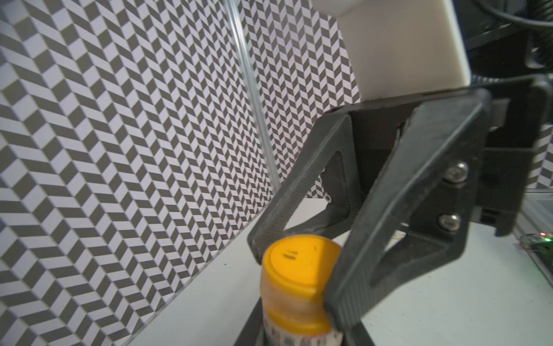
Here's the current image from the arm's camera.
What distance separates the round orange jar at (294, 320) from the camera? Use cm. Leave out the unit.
6
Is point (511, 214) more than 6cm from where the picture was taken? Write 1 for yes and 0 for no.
1
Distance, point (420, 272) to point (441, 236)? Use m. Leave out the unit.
0.02
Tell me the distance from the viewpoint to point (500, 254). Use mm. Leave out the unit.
372
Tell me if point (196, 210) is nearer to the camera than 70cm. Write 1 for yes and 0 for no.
1
